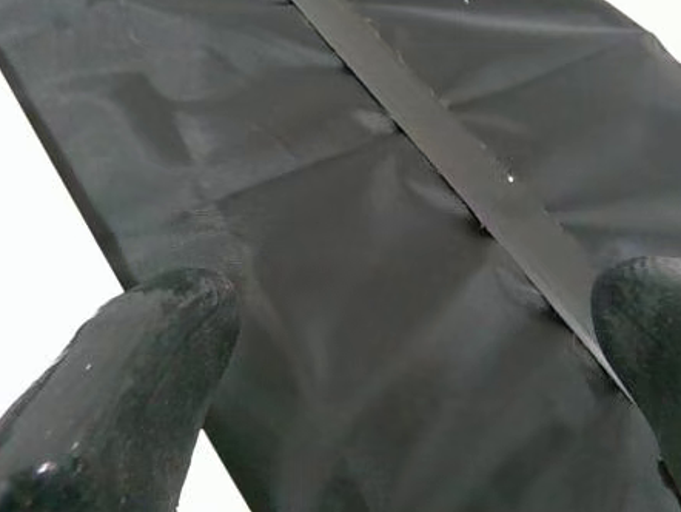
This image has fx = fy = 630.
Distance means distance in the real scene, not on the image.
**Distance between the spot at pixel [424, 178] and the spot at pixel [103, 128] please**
Approximately 112 mm.

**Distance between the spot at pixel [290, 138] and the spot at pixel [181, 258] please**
Approximately 58 mm.

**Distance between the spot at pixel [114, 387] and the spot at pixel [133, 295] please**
Approximately 19 mm.

